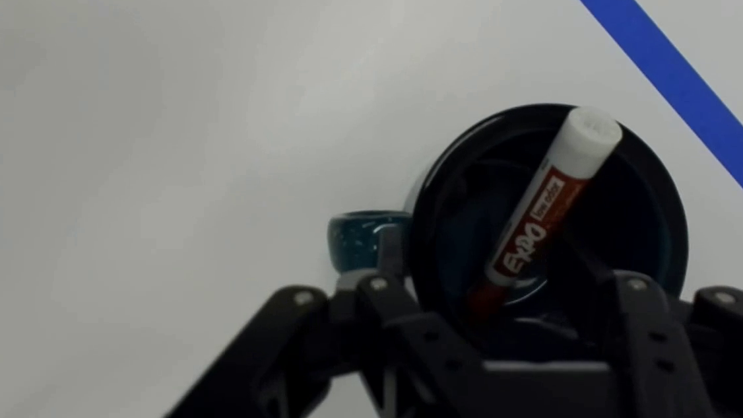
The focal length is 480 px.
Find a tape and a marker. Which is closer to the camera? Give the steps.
Tape: at (690, 95), depth: about 26.7 cm
Marker: at (539, 211), depth: about 17.7 cm
Comparison: 17.7 < 26.7
Closer: marker
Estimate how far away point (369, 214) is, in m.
0.200
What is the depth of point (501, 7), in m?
0.259
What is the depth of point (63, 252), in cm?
25.4
